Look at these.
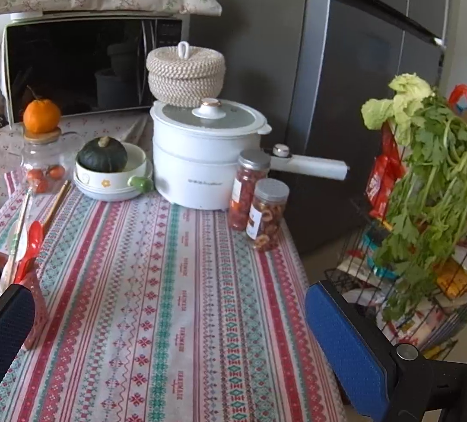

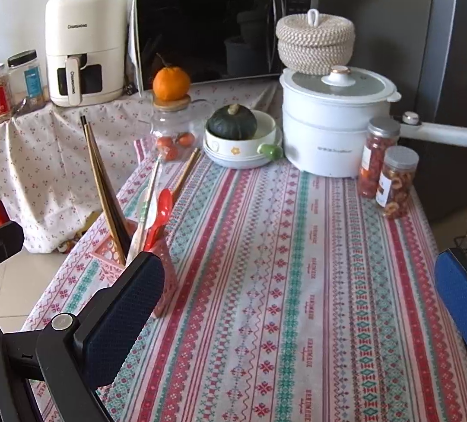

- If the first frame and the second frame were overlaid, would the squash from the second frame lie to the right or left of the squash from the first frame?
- Right
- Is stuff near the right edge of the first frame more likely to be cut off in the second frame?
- Yes
